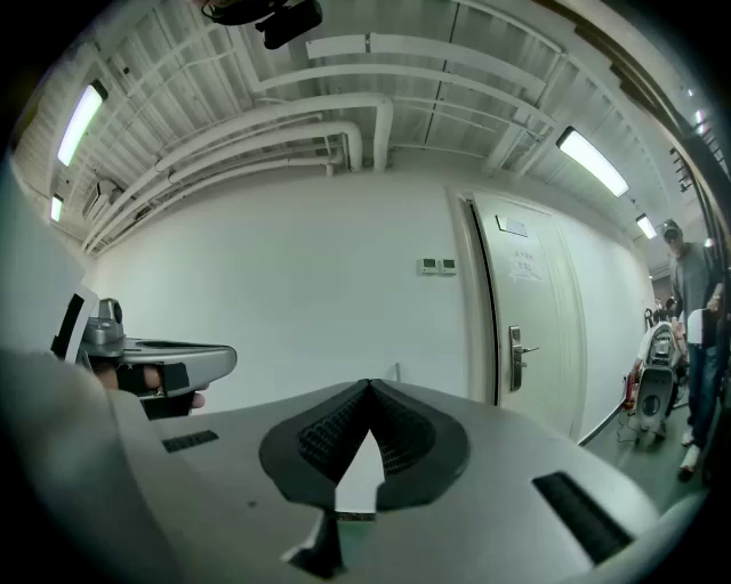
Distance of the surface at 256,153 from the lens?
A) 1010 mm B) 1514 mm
A) 1010 mm

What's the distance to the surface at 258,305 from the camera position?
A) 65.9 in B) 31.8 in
B) 31.8 in

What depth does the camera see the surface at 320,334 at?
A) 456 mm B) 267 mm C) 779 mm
C) 779 mm

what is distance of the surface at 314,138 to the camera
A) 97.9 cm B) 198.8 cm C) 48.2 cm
A) 97.9 cm

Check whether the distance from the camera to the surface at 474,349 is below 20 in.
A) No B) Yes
A) No

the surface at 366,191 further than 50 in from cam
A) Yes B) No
B) No

